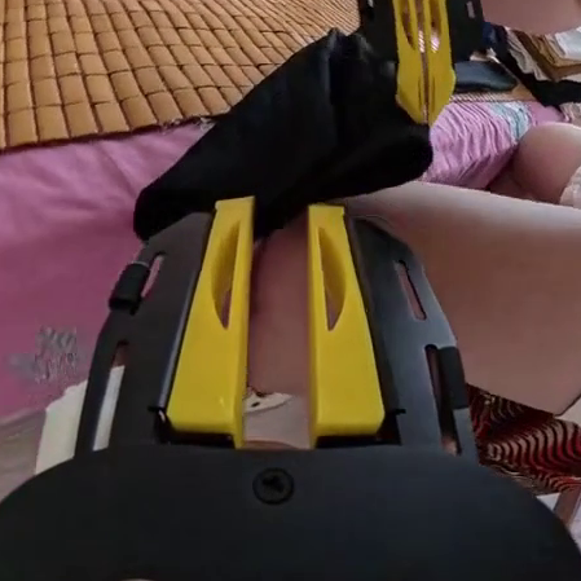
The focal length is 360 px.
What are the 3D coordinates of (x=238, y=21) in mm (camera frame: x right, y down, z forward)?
(-74, -369, 410)

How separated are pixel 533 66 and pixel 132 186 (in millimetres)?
1270

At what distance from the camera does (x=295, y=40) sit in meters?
0.439

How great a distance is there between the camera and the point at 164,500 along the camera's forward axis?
51 mm

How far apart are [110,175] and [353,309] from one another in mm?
232

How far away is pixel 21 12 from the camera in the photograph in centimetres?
26.7

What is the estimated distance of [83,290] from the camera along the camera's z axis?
25.4 centimetres

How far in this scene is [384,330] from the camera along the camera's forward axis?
0.082 meters

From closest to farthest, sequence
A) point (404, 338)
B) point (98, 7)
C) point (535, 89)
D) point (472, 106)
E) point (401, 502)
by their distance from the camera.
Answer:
point (401, 502)
point (404, 338)
point (98, 7)
point (472, 106)
point (535, 89)

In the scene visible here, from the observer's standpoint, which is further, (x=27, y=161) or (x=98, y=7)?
(x=98, y=7)

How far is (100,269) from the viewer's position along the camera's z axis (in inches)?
9.89

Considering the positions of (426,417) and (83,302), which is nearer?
(426,417)

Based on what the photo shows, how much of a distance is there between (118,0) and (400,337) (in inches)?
20.68

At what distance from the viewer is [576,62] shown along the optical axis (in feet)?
2.550

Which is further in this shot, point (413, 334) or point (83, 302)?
point (83, 302)

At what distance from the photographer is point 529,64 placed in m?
0.877

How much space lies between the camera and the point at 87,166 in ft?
0.775

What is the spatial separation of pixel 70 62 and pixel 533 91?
128.5 cm

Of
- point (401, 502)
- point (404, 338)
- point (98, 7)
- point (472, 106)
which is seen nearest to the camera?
point (401, 502)

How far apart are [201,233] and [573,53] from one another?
4.239ft

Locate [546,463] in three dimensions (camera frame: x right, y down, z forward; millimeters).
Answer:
(331, 250, 397)

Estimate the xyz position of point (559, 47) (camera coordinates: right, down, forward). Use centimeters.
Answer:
(85.2, -68.7, 76.2)

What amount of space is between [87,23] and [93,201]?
0.855 feet
